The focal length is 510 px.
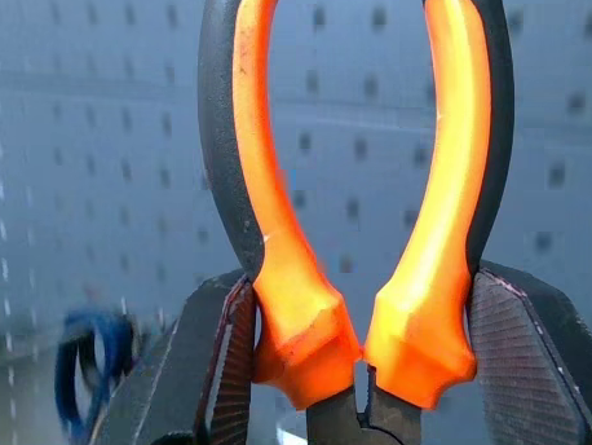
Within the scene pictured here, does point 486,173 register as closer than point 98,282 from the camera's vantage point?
Yes

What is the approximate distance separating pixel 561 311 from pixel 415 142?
14.0 cm

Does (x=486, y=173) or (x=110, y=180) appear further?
(x=110, y=180)

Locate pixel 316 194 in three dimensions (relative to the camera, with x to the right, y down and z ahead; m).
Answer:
(0.009, -0.012, 0.225)

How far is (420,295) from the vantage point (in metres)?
0.086

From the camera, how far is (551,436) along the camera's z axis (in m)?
0.063

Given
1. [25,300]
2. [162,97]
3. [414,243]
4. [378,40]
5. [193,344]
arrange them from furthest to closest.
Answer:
[25,300]
[162,97]
[378,40]
[414,243]
[193,344]

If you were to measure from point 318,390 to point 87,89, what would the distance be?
238 millimetres

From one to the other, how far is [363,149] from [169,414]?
0.168 metres

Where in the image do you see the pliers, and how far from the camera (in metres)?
(429, 239), 0.088 metres

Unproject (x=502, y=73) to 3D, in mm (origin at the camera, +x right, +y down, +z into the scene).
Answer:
(36, -26, 88)

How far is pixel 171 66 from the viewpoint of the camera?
9.79 inches

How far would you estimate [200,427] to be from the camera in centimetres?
6.0

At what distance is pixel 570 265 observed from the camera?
18.7 centimetres

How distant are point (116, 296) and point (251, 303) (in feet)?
0.719

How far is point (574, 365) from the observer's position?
0.063 metres

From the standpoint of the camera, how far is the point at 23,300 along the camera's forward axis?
1.048 feet

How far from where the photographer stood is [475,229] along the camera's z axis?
0.286 feet
